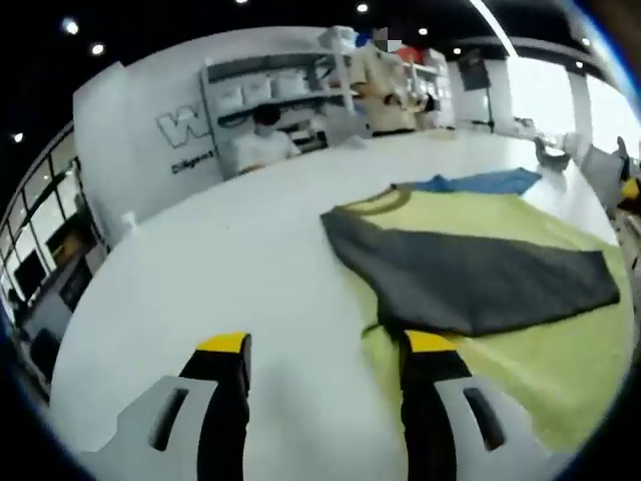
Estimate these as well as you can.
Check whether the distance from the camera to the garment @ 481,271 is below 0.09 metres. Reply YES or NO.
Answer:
NO
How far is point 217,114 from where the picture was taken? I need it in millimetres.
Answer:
1541 millimetres
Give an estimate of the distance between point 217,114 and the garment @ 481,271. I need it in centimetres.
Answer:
215.9 centimetres
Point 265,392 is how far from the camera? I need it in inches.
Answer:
4.3 inches
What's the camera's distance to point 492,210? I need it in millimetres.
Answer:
229 millimetres
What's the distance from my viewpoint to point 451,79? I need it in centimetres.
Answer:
315.5 centimetres
